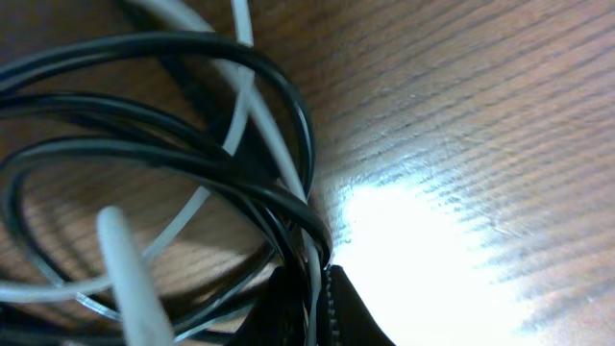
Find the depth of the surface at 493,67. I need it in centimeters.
About 8.1 centimeters from the camera.
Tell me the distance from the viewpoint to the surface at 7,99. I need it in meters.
Somewhere near 0.077 meters.
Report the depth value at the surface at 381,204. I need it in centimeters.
Around 9.6 centimeters.
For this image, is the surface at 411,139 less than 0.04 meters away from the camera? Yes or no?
No.
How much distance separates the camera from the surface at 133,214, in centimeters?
Depth: 9.5 centimeters.
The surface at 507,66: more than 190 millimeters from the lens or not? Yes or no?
No.
